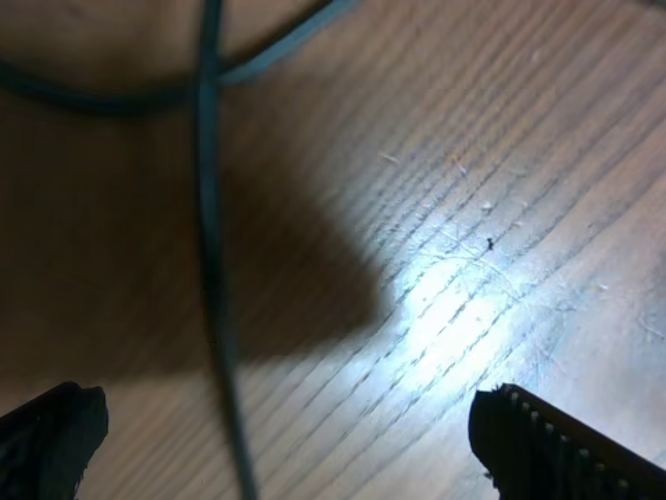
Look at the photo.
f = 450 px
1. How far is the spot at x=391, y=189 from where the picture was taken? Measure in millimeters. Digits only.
115
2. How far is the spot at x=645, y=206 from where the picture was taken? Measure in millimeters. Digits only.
133
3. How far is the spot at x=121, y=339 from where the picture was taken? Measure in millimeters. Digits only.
109
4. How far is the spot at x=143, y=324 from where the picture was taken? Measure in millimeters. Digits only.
110
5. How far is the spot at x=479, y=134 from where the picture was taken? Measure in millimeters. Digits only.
117
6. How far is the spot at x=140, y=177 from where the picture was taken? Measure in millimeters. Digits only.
101
